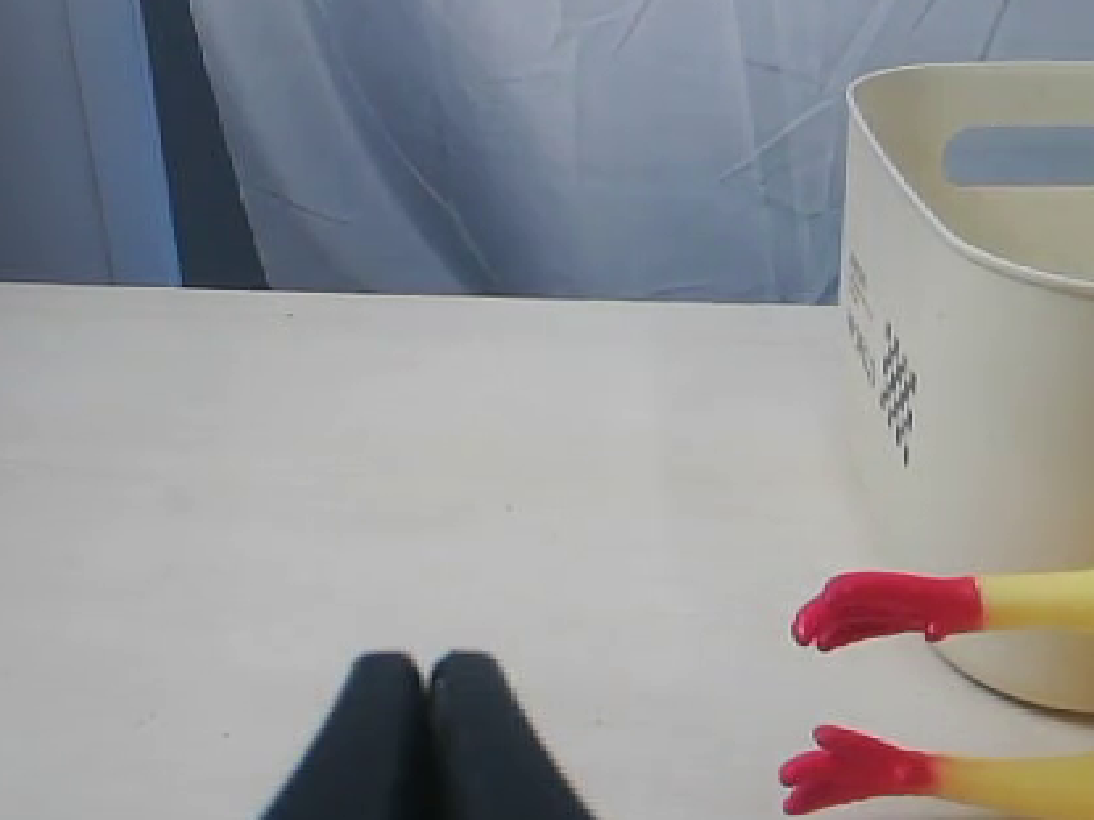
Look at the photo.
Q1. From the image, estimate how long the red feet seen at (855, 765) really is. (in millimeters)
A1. 38 millimeters.

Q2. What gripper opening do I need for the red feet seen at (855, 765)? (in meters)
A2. 0.017 meters.

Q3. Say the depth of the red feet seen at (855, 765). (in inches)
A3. 13.6 inches.

